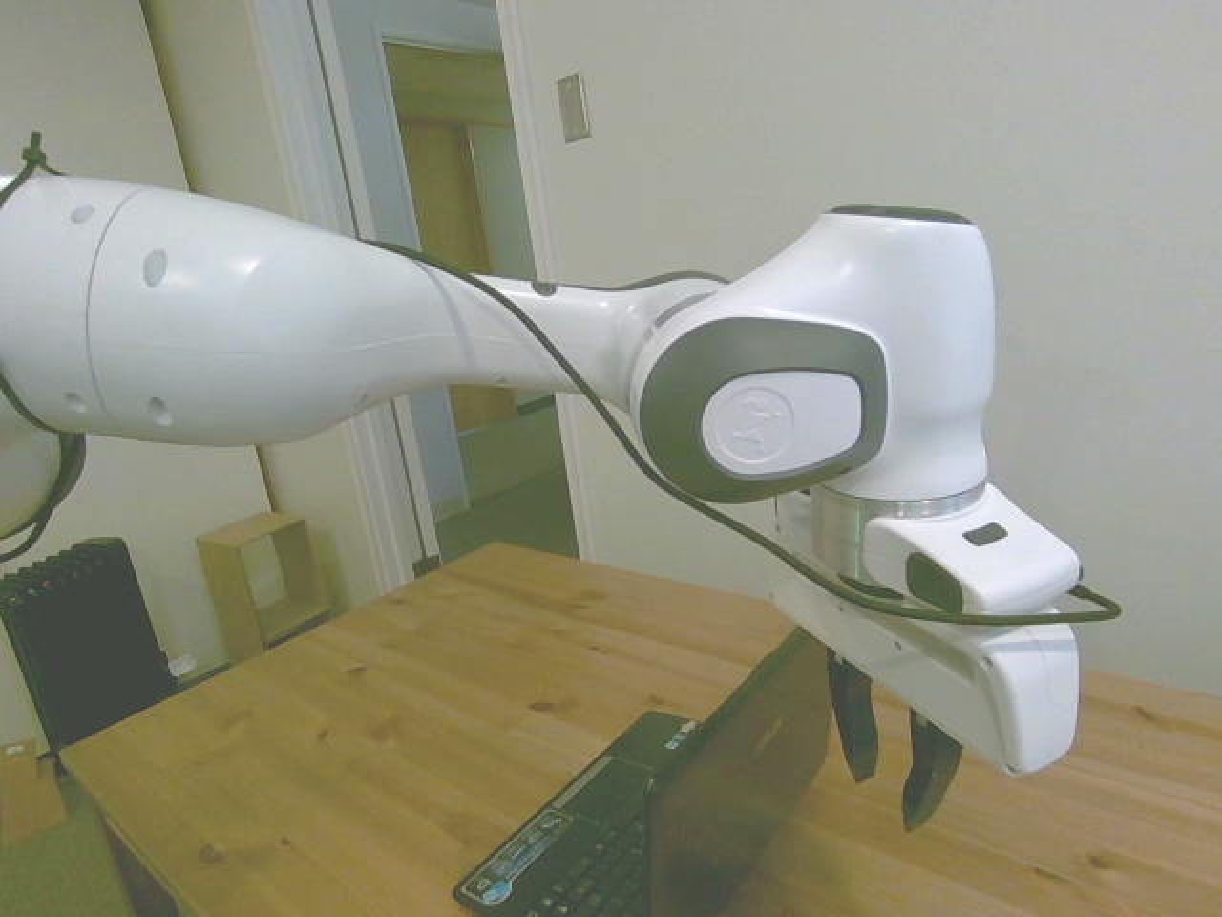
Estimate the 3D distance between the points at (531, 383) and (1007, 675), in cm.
27.7
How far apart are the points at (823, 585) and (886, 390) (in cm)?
15.5
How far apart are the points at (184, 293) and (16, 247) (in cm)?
6.1
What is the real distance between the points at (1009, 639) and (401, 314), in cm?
31.5
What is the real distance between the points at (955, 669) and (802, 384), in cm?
16.3
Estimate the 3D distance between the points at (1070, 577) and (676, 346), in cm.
20.1
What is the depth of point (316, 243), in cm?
31.8
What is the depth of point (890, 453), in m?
0.346
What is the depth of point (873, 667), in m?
0.418
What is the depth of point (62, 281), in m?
0.277
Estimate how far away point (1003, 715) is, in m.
0.333
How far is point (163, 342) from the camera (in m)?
0.284
